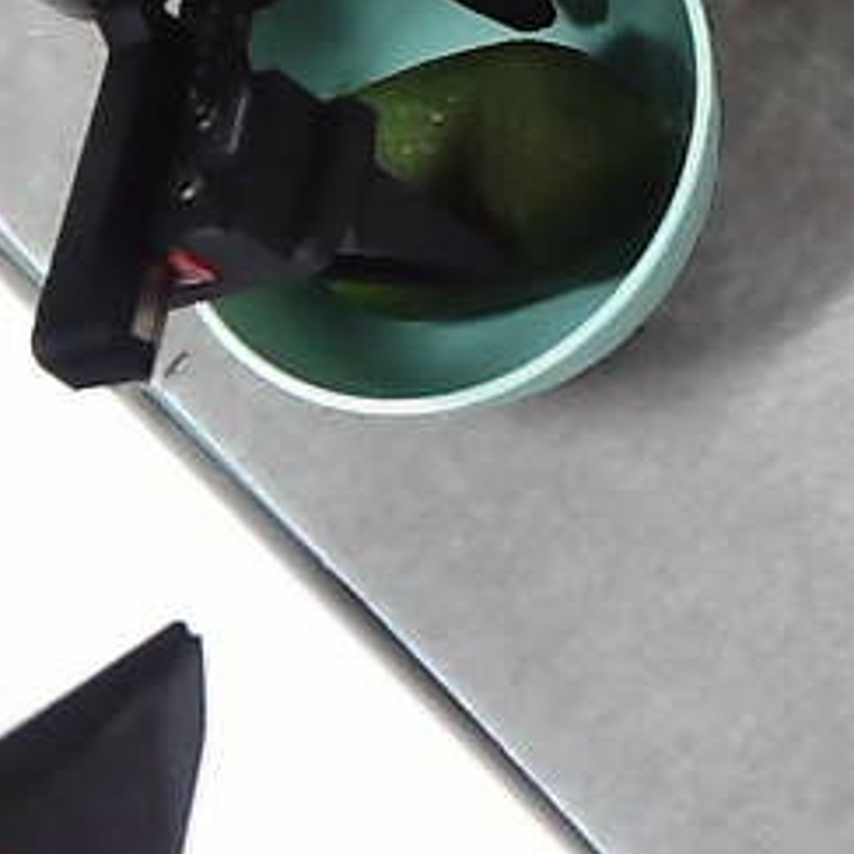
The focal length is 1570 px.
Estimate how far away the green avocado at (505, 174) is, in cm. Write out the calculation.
True size ≈ 5.5 cm
Opposite edges: (505, 43), (505, 306)
Size in pixels = 306 - 43 = 263 px
Depth = focal length · true size / size in pixels = 1570 · 5.5 / 263 = 32.8 cm
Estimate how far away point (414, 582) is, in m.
0.346
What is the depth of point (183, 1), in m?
0.247
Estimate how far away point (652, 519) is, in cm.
33.1
